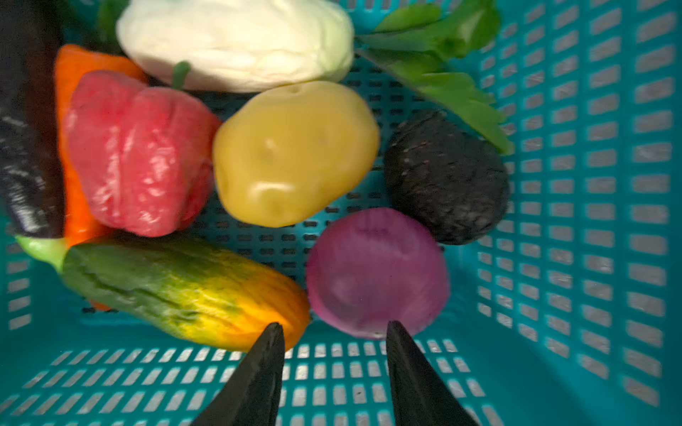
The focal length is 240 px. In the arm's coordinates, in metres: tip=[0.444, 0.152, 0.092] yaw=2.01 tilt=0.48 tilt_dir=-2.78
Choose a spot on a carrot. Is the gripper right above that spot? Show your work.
Carrot: pixel (79, 61)
Spot straight below the gripper: (330, 310)
Offset right in the image: about -0.124 m
Offset up in the image: about 0.117 m
Image right, in the arm's axes = (cos(yaw), sin(yaw)) = (cos(2.01), sin(2.01)) = (-0.425, 0.905)
Image up, in the arm's axes = (-sin(yaw), cos(yaw)) = (-0.905, -0.425)
Move = offset right * image right + offset up * image up = -0.124 * (-0.425, 0.905) + 0.117 * (-0.905, -0.425) = (-0.053, -0.162) m
Target = tip + move = (0.444, 0.152) + (-0.053, -0.162) = (0.391, -0.010) m
Length of the move = sqrt((-0.053)^2 + (-0.162)^2) = 0.170 m
Lined up (within 0.02 m)? 0.170 >= 0.02, so no
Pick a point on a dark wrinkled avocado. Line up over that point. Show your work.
Dark wrinkled avocado: pixel (444, 169)
Spot straight below the gripper: (330, 310)
Offset right in the image: about 0.061 m
Offset up in the image: about 0.068 m
Image right, in the arm's axes = (cos(yaw), sin(yaw)) = (cos(2.01), sin(2.01)) = (-0.425, 0.905)
Image up, in the arm's axes = (-sin(yaw), cos(yaw)) = (-0.905, -0.425)
Move = offset right * image right + offset up * image up = 0.061 * (-0.425, 0.905) + 0.068 * (-0.905, -0.425) = (-0.087, 0.026) m
Target = tip + move = (0.444, 0.152) + (-0.087, 0.026) = (0.357, 0.178) m
Length of the move = sqrt((-0.087)^2 + 0.026^2) = 0.091 m
Lined up before the move (within 0.02 m)? 0.091 >= 0.02, so no
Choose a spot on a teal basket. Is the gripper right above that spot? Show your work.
Teal basket: pixel (552, 342)
Spot straight below the gripper: (330, 310)
Offset right in the image: about 0.117 m
Offset up in the image: about -0.017 m
Image right, in the arm's axes = (cos(yaw), sin(yaw)) = (cos(2.01), sin(2.01)) = (-0.425, 0.905)
Image up, in the arm's axes = (-sin(yaw), cos(yaw)) = (-0.905, -0.425)
Move = offset right * image right + offset up * image up = 0.117 * (-0.425, 0.905) + (-0.017) * (-0.905, -0.425) = (-0.034, 0.113) m
Target = tip + move = (0.444, 0.152) + (-0.034, 0.113) = (0.410, 0.265) m
Length of the move = sqrt((-0.034)^2 + 0.113^2) = 0.118 m
Lined up (within 0.02 m)? 0.118 >= 0.02, so no
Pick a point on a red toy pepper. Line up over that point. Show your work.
Red toy pepper: pixel (140, 130)
Spot straight below the gripper: (330, 310)
Offset right in the image: about -0.083 m
Offset up in the image: about 0.080 m
Image right, in the arm's axes = (cos(yaw), sin(yaw)) = (cos(2.01), sin(2.01)) = (-0.425, 0.905)
Image up, in the arm's axes = (-sin(yaw), cos(yaw)) = (-0.905, -0.425)
Move = offset right * image right + offset up * image up = -0.083 * (-0.425, 0.905) + 0.080 * (-0.905, -0.425) = (-0.037, -0.109) m
Target = tip + move = (0.444, 0.152) + (-0.037, -0.109) = (0.407, 0.043) m
Length of the move = sqrt((-0.037)^2 + (-0.109)^2) = 0.115 m
Lined up before the move (within 0.02 m)? 0.115 >= 0.02, so no
